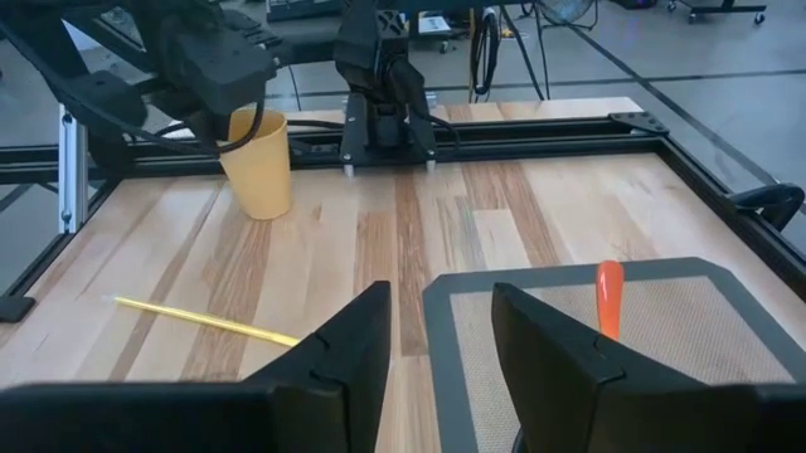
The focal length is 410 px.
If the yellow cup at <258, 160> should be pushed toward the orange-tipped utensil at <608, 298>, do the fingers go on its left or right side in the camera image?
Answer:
Left.
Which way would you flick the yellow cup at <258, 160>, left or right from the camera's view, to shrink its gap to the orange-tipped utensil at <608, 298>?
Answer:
Right.
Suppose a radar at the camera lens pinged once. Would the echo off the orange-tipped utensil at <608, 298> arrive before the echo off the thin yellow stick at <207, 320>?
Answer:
Yes.
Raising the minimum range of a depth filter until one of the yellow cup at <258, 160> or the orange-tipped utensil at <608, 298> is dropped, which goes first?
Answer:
The orange-tipped utensil.
